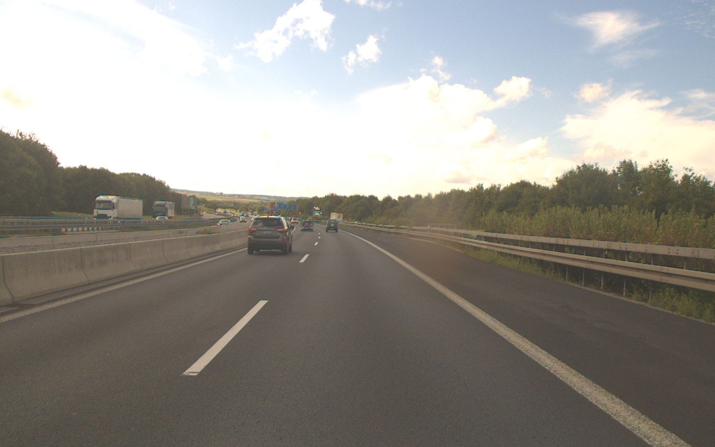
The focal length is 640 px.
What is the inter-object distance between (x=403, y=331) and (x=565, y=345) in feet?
7.12

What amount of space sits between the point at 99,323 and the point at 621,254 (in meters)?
12.4

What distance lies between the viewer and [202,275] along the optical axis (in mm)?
17970

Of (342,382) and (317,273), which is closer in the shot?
(342,382)

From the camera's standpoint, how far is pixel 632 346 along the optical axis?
8.20 metres

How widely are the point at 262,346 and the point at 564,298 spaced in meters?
7.64

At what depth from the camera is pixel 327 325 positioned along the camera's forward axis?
9.63 metres

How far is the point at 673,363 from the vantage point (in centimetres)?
719

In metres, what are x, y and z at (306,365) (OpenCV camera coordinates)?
(-0.55, 1.46, 6.96)

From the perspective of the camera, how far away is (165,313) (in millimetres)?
10741

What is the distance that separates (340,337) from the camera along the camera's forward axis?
8619 millimetres

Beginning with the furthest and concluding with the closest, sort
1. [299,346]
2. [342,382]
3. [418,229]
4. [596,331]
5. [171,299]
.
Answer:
[418,229] > [171,299] > [596,331] > [299,346] > [342,382]

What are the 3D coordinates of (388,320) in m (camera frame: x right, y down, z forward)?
(0.48, 1.45, 10.07)

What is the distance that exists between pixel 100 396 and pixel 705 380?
19.0 ft

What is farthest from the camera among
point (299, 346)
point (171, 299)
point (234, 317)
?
point (171, 299)

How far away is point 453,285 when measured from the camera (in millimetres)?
15778

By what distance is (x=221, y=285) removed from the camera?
15.4 m

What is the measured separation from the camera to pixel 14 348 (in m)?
7.67

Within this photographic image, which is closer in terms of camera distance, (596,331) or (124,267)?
(596,331)

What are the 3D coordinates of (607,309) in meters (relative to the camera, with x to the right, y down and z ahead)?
(4.57, 1.49, 11.69)

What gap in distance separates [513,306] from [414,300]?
1.99 meters

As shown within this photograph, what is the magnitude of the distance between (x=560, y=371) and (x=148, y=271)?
15.2 m

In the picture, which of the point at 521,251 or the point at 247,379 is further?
the point at 521,251
